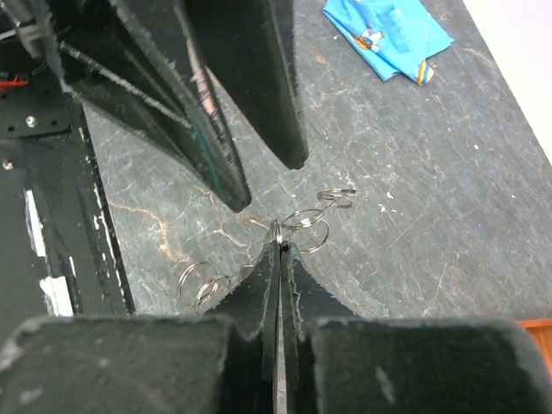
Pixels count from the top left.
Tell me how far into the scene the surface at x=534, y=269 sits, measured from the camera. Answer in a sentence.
Its depth is about 54.9 centimeters.
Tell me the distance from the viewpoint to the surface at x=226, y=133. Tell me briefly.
Approximately 12.1 centimeters.
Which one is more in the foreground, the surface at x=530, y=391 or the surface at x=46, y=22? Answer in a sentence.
The closer one is the surface at x=530, y=391.
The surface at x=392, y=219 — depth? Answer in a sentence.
It's roughly 50.4 centimeters from the lens.
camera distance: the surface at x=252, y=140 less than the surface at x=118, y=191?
no
